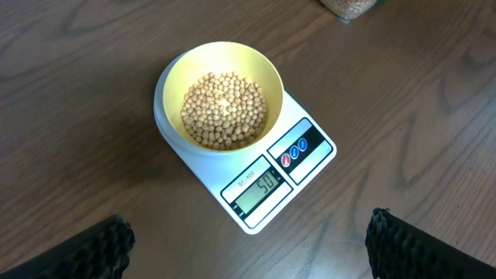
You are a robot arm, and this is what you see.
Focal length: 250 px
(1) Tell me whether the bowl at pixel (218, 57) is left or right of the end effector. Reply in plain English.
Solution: left
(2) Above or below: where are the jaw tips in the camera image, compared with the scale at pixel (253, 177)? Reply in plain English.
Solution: In the camera image, the jaw tips are below the scale at pixel (253, 177).
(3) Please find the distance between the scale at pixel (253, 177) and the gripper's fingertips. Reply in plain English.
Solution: Around 19.5 centimetres to the scale.
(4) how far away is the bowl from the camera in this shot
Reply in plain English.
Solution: Roughly 28.1 centimetres from the viewpoint.
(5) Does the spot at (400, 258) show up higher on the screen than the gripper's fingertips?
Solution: No.
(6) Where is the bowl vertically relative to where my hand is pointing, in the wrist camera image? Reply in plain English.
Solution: It's 3.1 centimetres up.
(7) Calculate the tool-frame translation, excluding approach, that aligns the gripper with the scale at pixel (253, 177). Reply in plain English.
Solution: Go 0.5 centimetres right and 9.5 centimetres down.
